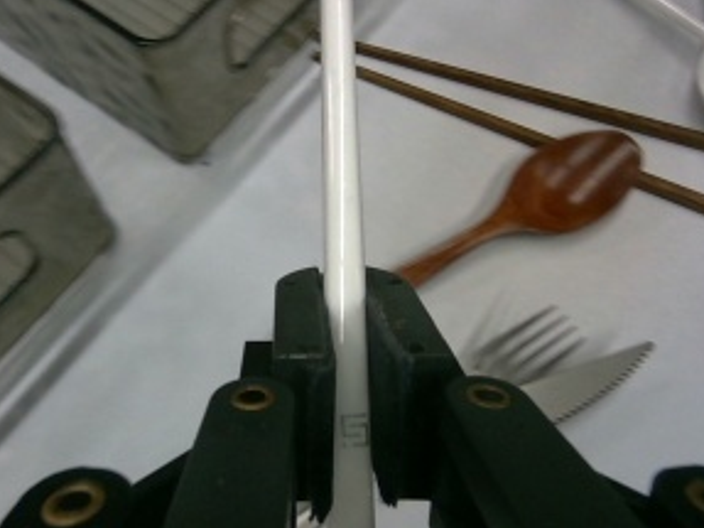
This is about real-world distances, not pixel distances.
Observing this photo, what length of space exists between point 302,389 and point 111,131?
21.2 cm

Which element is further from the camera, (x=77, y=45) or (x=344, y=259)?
(x=77, y=45)

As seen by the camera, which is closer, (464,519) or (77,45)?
(464,519)

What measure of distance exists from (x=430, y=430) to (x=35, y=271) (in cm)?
16.6

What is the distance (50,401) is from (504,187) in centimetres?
21.8

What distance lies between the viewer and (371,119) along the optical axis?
0.262m

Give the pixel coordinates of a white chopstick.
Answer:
[339, 165]

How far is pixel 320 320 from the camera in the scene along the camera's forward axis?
89 mm

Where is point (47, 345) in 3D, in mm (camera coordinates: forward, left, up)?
(202, 124, -33)

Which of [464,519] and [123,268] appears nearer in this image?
[464,519]

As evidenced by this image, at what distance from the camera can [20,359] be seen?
0.199 m

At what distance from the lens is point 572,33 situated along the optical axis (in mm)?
297

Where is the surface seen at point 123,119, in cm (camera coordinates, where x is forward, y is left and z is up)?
(23.5, 10.5, 6.7)

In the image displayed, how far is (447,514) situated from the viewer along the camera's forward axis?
7.2 cm

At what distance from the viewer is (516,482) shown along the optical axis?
0.184ft

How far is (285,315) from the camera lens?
9.1 cm

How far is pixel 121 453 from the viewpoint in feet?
0.631

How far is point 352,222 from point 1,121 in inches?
4.93
